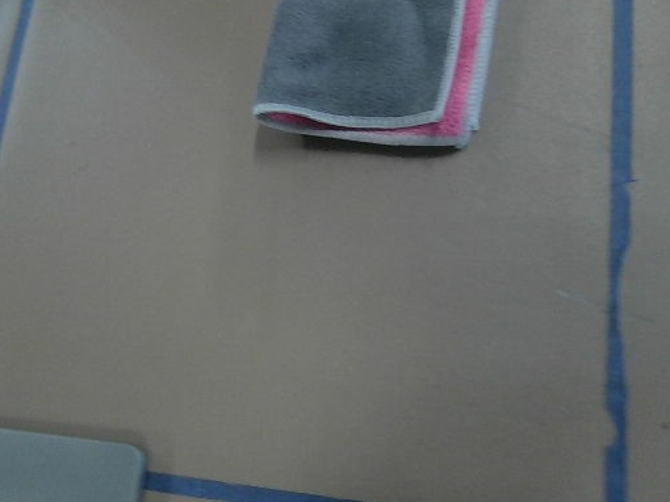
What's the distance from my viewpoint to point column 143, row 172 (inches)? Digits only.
15.3
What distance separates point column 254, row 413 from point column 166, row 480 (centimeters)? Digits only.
6.2
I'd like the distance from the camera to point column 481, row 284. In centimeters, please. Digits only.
32.5
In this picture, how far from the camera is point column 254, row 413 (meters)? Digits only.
0.336
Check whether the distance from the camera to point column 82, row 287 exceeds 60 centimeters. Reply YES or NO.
NO
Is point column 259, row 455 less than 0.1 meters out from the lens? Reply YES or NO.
NO
